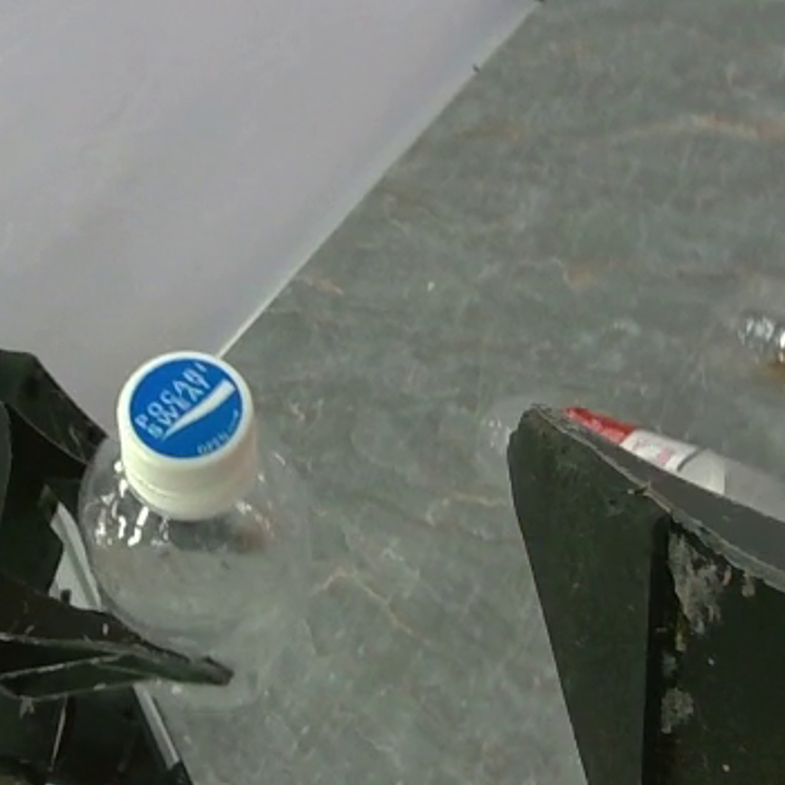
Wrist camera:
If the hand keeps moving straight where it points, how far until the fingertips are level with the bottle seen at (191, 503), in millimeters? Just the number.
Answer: 11
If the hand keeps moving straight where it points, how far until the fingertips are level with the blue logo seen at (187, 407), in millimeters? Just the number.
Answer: 25
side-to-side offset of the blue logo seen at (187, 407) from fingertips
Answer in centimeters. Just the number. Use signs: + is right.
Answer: -1.5
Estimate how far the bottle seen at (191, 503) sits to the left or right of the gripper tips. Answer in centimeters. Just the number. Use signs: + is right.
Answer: -1.5
